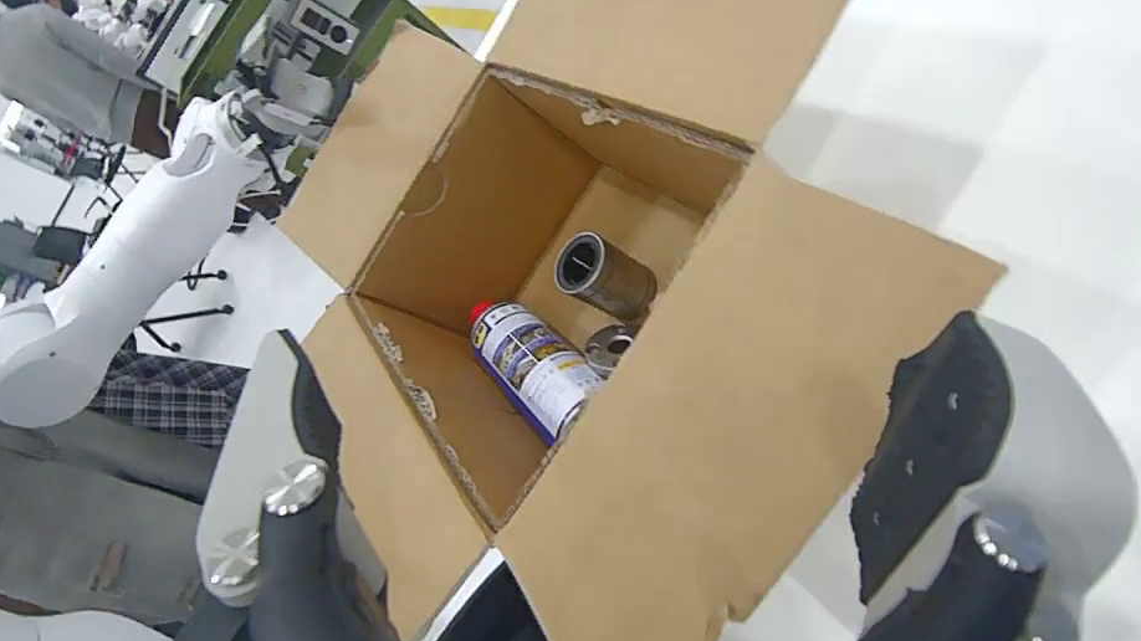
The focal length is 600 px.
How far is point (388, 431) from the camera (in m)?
0.384
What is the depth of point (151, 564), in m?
0.777
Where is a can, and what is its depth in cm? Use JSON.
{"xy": [532, 369], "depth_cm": 45.8}
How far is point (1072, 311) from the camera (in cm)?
30.6
